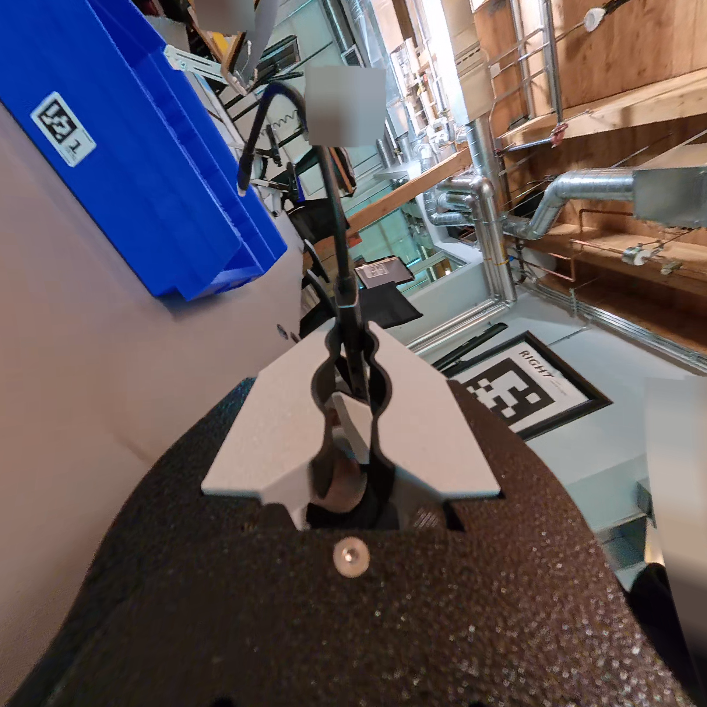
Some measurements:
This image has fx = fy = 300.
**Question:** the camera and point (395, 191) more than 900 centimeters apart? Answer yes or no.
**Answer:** no

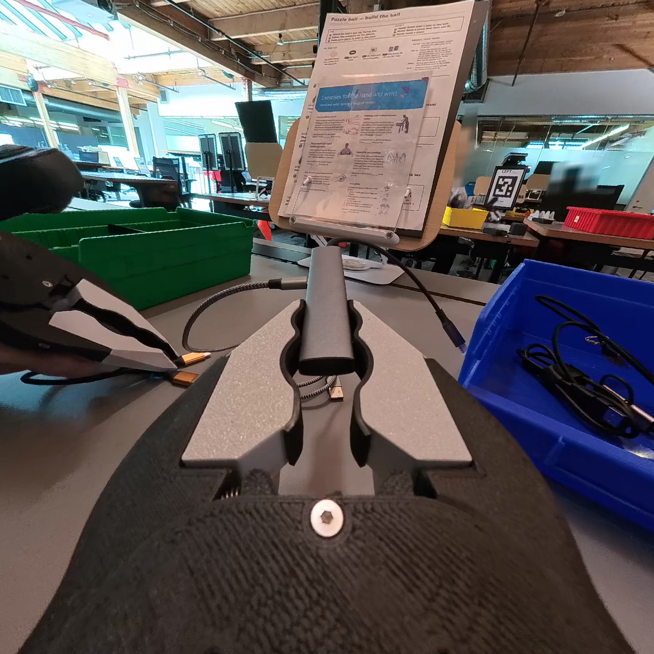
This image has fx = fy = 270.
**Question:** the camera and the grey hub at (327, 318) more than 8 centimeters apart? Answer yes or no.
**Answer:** yes

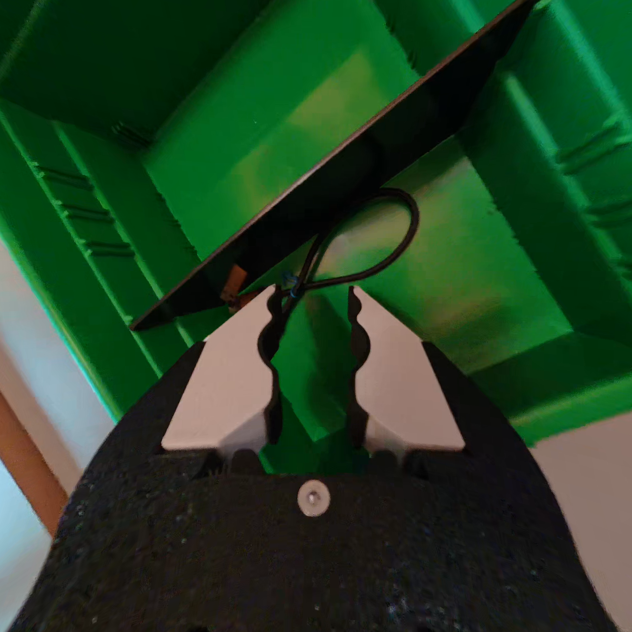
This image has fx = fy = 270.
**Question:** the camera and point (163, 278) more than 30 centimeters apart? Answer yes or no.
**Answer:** no

